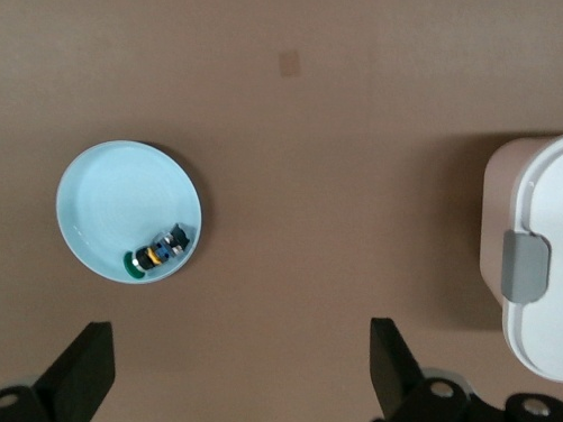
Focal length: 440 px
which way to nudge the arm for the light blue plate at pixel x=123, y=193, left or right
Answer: left
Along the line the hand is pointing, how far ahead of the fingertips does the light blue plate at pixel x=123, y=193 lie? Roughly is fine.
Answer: 39cm
